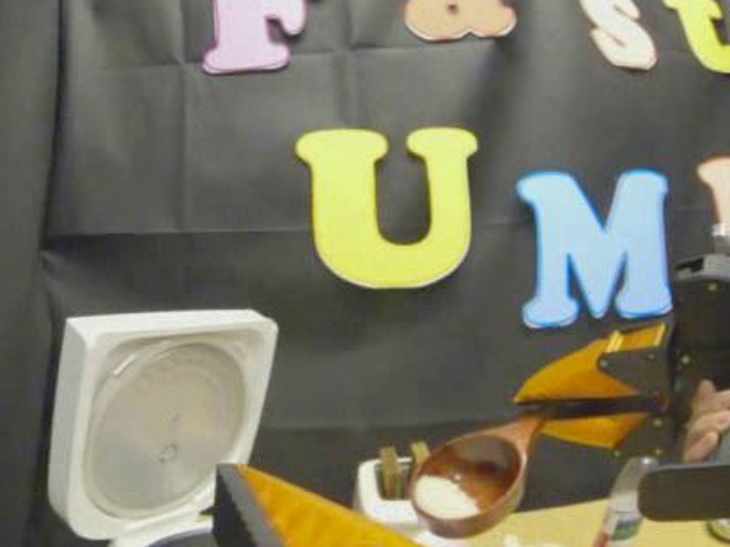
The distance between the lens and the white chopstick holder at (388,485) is 73.0 cm.
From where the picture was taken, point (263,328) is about 61.0 cm away.
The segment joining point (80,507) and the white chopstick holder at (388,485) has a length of 41.1 cm.
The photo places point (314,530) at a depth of 12.0 cm.
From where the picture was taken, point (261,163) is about 108.4 cm away.
